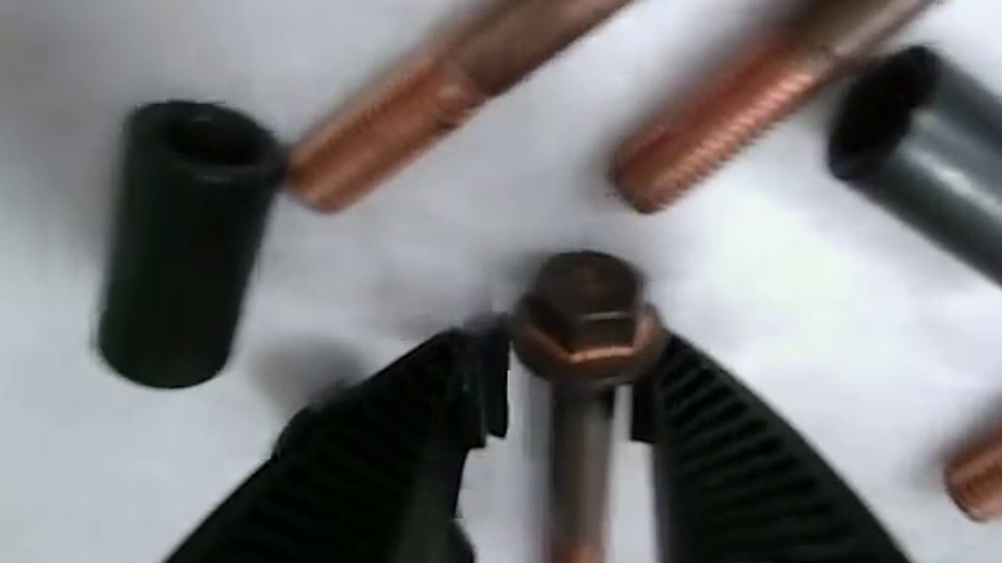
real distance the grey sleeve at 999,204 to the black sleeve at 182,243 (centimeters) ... 8.4
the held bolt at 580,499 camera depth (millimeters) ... 117
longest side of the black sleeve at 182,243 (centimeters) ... 3.5
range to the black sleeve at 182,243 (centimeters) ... 9.3
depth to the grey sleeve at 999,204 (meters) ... 0.080
